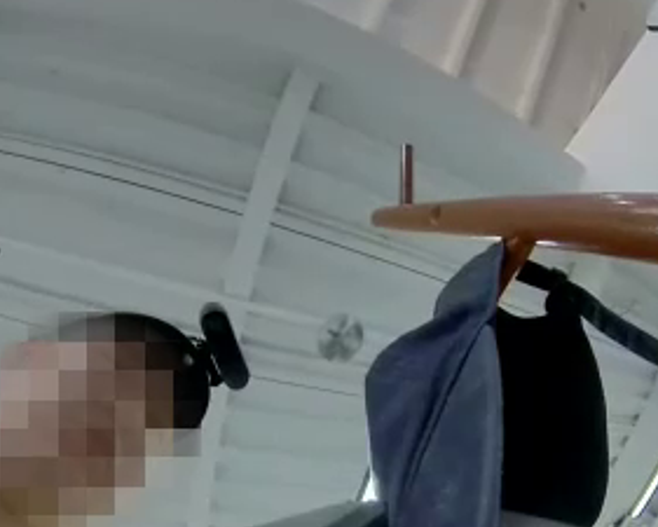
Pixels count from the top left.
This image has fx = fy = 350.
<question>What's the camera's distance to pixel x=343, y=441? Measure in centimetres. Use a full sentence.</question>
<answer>In this image, the depth of pixel x=343, y=441 is roughly 187.6 centimetres.</answer>
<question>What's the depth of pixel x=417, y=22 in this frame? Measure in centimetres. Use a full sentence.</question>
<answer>The camera is separated from pixel x=417, y=22 by 486.8 centimetres.</answer>
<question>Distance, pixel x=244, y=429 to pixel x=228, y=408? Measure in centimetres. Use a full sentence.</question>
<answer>The Euclidean distance from pixel x=244, y=429 to pixel x=228, y=408 measures 15.5 centimetres.</answer>
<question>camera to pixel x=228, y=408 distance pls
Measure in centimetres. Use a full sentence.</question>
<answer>The range from the camera to pixel x=228, y=408 is 174.7 centimetres.</answer>
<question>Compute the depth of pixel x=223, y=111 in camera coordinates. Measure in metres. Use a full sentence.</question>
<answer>The camera is separated from pixel x=223, y=111 by 1.604 metres.</answer>
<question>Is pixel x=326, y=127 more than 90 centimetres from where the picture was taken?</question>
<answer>Yep.</answer>
